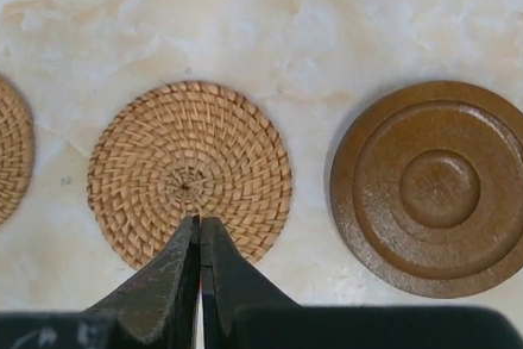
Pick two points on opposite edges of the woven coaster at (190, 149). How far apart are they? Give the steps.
True size ~ 10.6 cm
Edge pixels: (88, 179), (289, 167)
Apparent size = sqrt((289 - 88)**2 + (179 - 167)**2) = 201 px
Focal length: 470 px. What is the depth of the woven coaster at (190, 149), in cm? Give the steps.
Distance = focal length * true size / apparent size = 470 * 10.6 / 201 = 24.8 cm
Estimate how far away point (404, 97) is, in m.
0.234
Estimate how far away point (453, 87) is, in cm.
23.3
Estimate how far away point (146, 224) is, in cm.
24.6
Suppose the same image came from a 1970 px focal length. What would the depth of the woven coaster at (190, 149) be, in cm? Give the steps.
Distance = focal length * true size / apparent size = 1970 * 10.6 / 201 = 103.9 cm
